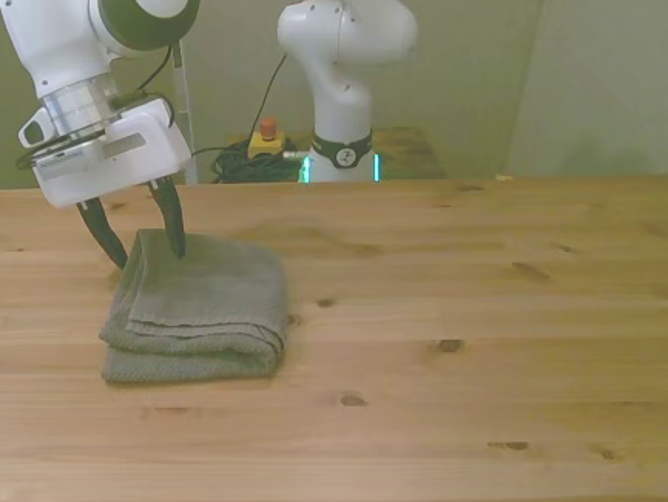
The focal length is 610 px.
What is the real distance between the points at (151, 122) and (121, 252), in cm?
19.2
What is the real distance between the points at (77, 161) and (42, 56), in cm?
12.6
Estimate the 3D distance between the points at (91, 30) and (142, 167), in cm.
15.8
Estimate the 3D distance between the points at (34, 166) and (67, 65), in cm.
14.3
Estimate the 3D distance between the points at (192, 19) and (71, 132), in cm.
17.7
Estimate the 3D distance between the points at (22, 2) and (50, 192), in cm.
22.2
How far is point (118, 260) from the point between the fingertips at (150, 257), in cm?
4.2
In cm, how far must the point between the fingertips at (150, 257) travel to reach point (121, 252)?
4.2
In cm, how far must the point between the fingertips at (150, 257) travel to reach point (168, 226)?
6.5
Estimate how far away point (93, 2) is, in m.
0.64
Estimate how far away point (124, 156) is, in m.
0.68
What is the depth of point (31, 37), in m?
0.63
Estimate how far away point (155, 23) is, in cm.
59.7
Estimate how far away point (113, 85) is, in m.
0.68
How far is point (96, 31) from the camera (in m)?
0.67
